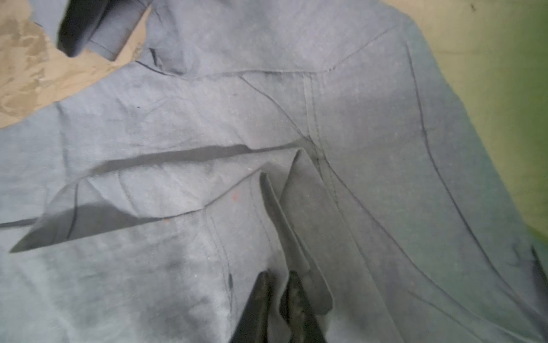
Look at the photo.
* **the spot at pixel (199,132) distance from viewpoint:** 142 mm.
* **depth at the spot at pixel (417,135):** 112 mm.
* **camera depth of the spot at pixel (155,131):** 152 mm.
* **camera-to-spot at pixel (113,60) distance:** 177 mm.
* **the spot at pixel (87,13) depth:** 147 mm.
